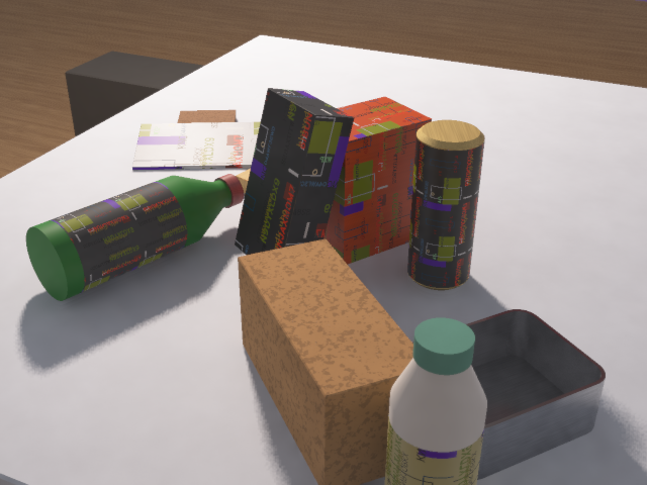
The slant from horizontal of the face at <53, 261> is 90°.
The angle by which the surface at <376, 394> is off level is 90°.
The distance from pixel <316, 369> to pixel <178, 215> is 27 cm.
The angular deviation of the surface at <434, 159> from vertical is 0°.
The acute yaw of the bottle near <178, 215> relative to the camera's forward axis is 45°.
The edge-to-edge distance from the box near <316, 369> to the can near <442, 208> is 9 cm.
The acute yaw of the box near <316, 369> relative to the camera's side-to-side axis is 67°.
